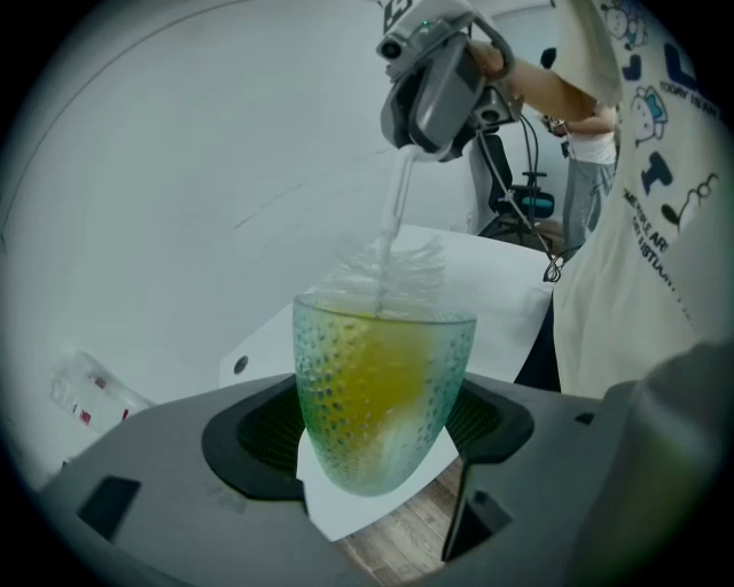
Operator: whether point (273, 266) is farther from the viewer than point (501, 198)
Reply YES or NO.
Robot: NO
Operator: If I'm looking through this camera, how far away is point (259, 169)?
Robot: 50.8 centimeters
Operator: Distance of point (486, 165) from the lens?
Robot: 123.6 centimeters
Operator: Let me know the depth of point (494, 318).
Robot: 28.1 centimeters
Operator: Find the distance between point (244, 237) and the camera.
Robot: 57.2 centimeters
